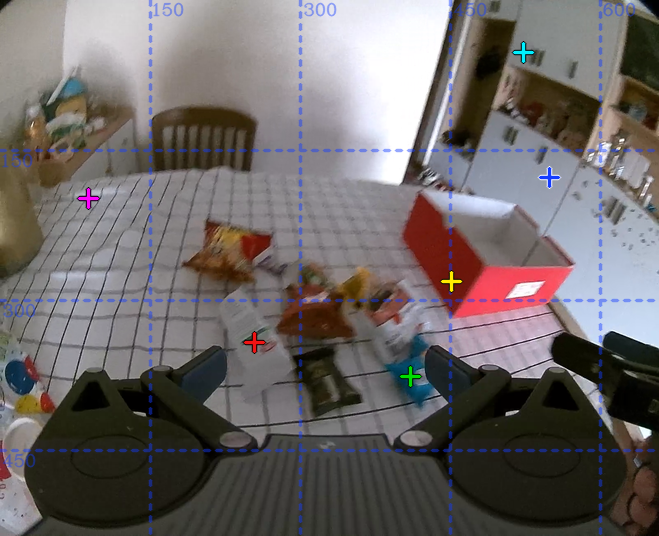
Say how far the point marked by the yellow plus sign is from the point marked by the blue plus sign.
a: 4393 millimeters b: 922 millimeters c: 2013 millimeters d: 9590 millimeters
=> c
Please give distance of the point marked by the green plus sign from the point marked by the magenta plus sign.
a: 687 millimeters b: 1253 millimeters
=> a
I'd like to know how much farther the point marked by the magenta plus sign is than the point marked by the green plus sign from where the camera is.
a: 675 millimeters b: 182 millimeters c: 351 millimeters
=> b
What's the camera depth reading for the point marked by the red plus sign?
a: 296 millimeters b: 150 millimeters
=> a
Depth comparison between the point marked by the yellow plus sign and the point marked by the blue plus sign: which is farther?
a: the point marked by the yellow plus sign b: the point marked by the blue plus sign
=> b
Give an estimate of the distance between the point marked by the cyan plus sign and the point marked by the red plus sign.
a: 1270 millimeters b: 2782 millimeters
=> b
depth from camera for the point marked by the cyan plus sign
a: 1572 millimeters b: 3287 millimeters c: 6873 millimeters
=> a
